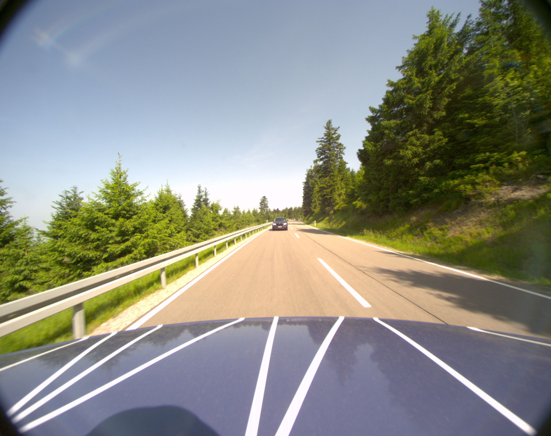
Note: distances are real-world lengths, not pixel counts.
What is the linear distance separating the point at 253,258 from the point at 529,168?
13.5 metres

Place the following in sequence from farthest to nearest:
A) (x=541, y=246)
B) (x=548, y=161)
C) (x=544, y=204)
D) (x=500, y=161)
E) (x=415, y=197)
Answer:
1. (x=415, y=197)
2. (x=500, y=161)
3. (x=548, y=161)
4. (x=544, y=204)
5. (x=541, y=246)

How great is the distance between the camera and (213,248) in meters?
8.41

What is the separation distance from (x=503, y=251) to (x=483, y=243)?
80 centimetres

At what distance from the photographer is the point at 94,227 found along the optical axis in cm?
1014

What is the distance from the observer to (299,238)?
15.5 meters

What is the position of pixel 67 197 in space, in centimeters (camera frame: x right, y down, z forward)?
(-1556, -165, 1442)

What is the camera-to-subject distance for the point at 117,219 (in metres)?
10.6

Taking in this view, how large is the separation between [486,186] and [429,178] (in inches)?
150

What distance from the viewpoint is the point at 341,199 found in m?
46.4

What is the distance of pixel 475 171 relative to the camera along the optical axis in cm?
1039

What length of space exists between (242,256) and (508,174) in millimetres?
13300

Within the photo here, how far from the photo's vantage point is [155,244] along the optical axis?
11690mm

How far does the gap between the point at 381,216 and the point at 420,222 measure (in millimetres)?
6122

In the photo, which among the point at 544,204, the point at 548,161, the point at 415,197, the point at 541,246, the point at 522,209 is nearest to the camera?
the point at 541,246

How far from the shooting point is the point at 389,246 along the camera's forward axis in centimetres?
1080

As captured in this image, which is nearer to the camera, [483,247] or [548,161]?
[483,247]

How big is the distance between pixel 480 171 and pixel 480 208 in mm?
2669

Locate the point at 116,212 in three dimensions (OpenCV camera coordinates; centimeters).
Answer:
(-832, -39, 1005)

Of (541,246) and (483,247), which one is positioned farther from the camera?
(483,247)

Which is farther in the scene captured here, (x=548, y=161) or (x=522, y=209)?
(x=548, y=161)

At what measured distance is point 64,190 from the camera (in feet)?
47.3

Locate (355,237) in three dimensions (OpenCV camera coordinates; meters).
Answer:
(6.45, 1.44, 15.81)
